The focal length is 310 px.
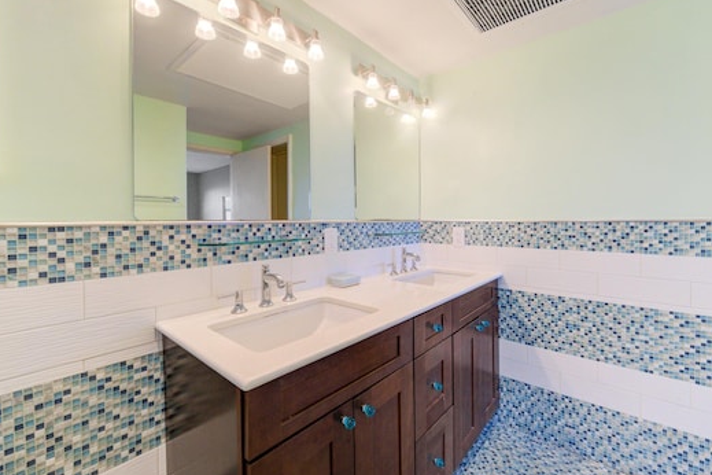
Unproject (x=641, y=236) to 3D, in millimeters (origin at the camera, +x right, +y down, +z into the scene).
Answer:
(1414, -4, 1416)

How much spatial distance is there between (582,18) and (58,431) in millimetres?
2671

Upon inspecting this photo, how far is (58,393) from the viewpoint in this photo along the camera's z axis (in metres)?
0.93

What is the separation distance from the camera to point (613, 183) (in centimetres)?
149

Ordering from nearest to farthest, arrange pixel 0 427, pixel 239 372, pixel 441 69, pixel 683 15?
pixel 239 372
pixel 0 427
pixel 683 15
pixel 441 69

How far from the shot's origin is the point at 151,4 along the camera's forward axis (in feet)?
3.51

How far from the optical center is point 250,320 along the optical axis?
1.16 meters

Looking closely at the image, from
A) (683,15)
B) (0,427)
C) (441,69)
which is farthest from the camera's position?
(441,69)

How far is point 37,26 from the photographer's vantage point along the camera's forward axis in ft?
2.98

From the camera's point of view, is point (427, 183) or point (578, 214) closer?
point (578, 214)

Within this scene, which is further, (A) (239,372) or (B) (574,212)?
(B) (574,212)

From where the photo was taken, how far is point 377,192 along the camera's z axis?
1.97 m

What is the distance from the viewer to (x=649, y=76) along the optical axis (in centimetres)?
139

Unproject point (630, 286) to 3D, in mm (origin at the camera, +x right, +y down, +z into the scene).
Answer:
(1382, 244, 1445)

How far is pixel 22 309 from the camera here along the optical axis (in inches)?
34.8

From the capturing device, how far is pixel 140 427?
106cm

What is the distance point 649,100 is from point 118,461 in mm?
2548

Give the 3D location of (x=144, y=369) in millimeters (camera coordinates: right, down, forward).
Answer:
(-661, 420, 1064)

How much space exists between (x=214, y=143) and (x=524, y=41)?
71.0 inches

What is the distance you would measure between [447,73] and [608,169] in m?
1.21

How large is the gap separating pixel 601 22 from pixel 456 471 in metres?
2.43

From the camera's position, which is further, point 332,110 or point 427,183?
point 427,183

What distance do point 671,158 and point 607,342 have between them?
3.14 ft
